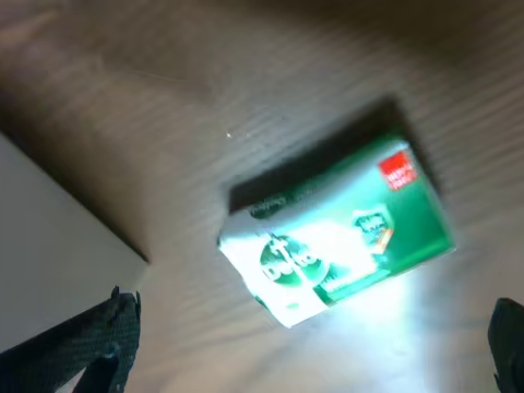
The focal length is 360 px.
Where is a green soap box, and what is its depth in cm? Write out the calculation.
Location: (340, 233)
Opposite edges: (244, 280), (431, 186)
Size in the image = sqrt((431 - 244)^2 + (280 - 186)^2) = 209 px
Actual size: about 8.6 cm
Distance = focal length * actual size / size in the image = 360 * 8.6 / 209 = 14.8 cm
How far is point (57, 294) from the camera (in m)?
0.137
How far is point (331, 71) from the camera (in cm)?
14.2
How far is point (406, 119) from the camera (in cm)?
15.0
